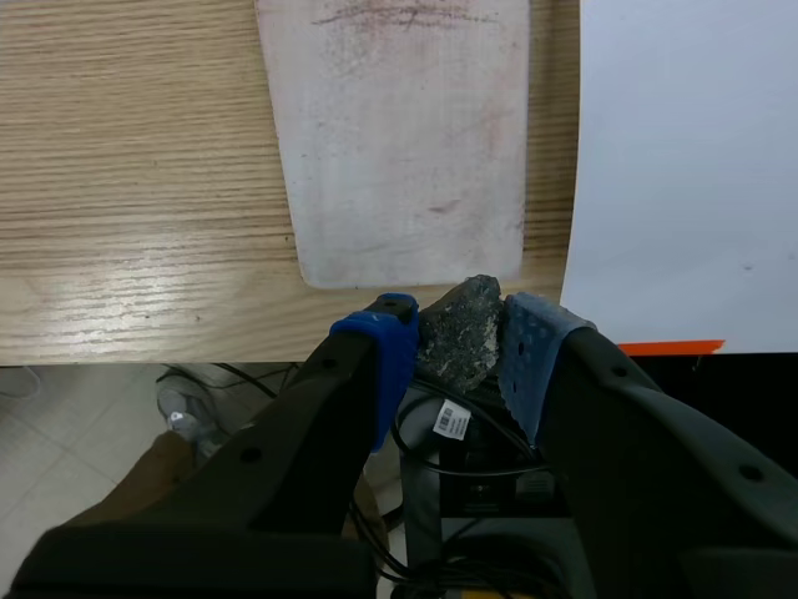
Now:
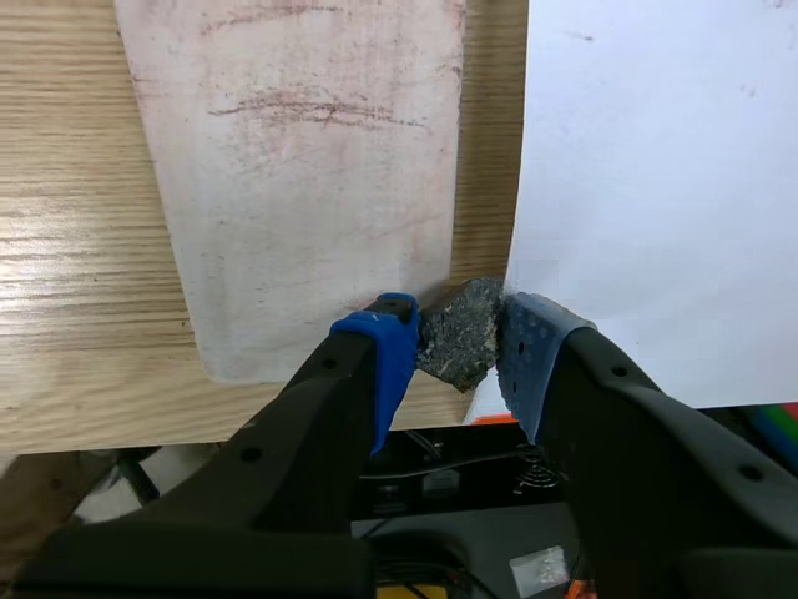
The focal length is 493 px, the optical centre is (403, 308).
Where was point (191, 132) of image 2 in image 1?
[297, 42]
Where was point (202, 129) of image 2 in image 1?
[306, 38]
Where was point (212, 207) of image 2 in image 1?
[313, 111]
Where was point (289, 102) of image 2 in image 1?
[378, 8]
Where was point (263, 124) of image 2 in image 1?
[356, 30]
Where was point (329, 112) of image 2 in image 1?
[412, 15]
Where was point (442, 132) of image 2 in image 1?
[513, 27]
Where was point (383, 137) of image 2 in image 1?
[459, 36]
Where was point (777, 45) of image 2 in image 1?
out of view
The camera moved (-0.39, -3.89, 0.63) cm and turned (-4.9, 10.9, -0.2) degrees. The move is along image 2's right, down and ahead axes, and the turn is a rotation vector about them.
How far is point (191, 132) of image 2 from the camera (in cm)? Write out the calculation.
Same point in image 1: (297, 42)
Lens distortion: small
Without the rotation = (297, 42) rotated by (4.9, -10.9, 0.2) degrees = (185, -36)
Parallax in y = -36 − 132 = -168 px
Pixels from centre = -36 − 308 = -344 px
Depth = (focal length × move down − pixels from centre × move ahead) / parallax = (493 × (-3.89) − (-344) × 0.63) / (-168) = (-1917.77 − (-216.72)) / (-168) = -1701.05 / (-168) = 10.1 cm
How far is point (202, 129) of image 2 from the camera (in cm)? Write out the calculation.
Same point in image 1: (306, 38)
Lens distortion: small
Without the rotation = (306, 38) rotated by (4.9, -10.9, 0.2) degrees = (196, -39)
Parallax in y = -39 − 129 = -168 px
Pixels from centre = -39 − 308 = -347 px
Depth = (focal length × move down − pixels from centre × move ahead) / parallax = (493 × (-3.89) − (-347) × 0.63) / (-168) = (-1917.77 − (-218.61)) / (-168) = -1699.16 / (-168) = 10.1 cm
